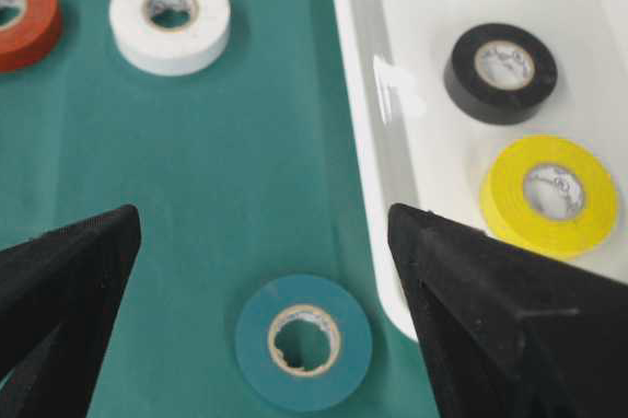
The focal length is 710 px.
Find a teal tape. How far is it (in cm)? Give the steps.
Pixel: (301, 393)
Edges: (255, 294), (352, 391)
Apparent size = sqrt((352 - 255)**2 + (391 - 294)**2) = 137 px
Physical size ~ 6.9 cm
Depth = focal length * physical size / apparent size = 710 * 6.9 / 137 = 35.8 cm
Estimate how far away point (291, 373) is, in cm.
35.7
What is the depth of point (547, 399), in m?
0.084
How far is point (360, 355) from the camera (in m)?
0.362
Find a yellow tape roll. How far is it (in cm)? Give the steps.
Pixel: (536, 166)
Edges: (488, 175), (616, 217)
Apparent size = sqrt((616 - 488)**2 + (217 - 175)**2) = 135 px
Physical size ~ 7.4 cm
Depth = focal length * physical size / apparent size = 710 * 7.4 / 135 = 38.9 cm
